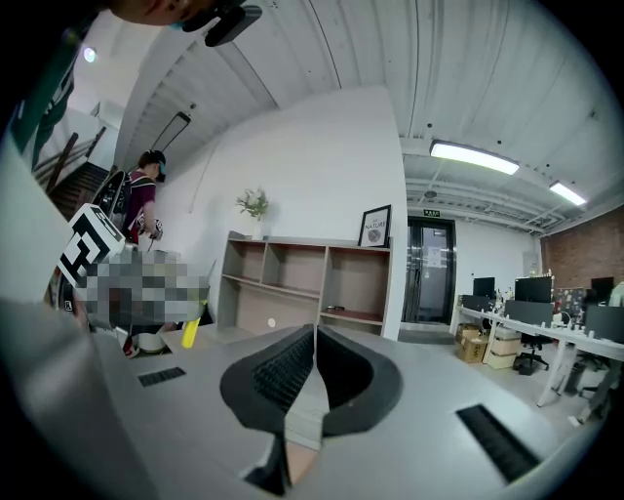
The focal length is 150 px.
| point x=406, y=235 camera range | 25.2 inches |
| point x=255, y=207 camera range | 31.8 inches |
| point x=265, y=117 camera range | 48.4 inches |
| point x=448, y=285 camera range | 100.2 inches |
| point x=201, y=184 camera range | 54.5 inches |
